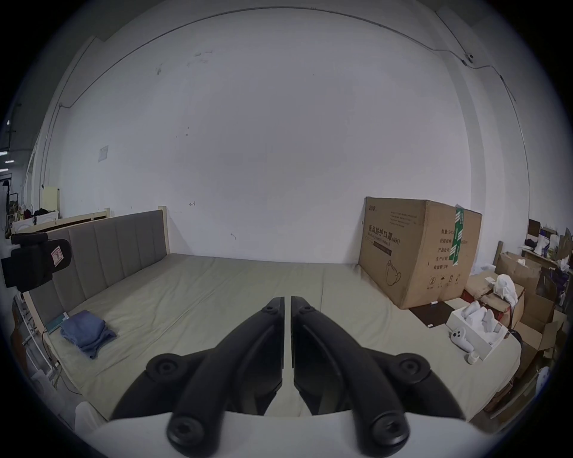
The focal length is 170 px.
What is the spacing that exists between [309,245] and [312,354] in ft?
3.633

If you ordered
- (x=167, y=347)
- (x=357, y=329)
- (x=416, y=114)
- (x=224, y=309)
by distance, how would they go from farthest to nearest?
1. (x=416, y=114)
2. (x=224, y=309)
3. (x=357, y=329)
4. (x=167, y=347)

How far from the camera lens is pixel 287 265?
1100 mm

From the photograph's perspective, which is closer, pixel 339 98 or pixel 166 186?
pixel 339 98

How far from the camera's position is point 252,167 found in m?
1.072

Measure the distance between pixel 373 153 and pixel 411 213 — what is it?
626mm

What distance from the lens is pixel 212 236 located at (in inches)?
45.65

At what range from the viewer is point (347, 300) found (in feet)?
2.307

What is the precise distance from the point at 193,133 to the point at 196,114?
0.166 metres

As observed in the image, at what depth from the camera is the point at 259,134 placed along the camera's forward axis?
1.027 meters

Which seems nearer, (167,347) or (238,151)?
(167,347)

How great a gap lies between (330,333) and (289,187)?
3.545 feet

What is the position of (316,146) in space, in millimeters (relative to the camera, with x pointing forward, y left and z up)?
(1039, -202, 557)

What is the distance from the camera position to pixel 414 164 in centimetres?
100.5

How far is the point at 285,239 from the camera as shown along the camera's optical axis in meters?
1.158

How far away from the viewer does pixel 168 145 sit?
40.49 inches

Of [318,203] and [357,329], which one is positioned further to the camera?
[318,203]

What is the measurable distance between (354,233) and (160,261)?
1402mm

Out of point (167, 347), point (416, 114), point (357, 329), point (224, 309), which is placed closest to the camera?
point (167, 347)

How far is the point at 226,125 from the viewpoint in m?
1.012

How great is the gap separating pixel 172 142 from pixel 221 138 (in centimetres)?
44.4

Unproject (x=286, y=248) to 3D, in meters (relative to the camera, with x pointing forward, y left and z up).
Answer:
(1.168, 0.000, -0.132)

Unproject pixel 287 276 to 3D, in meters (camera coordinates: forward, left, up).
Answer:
(0.941, -0.007, -0.270)
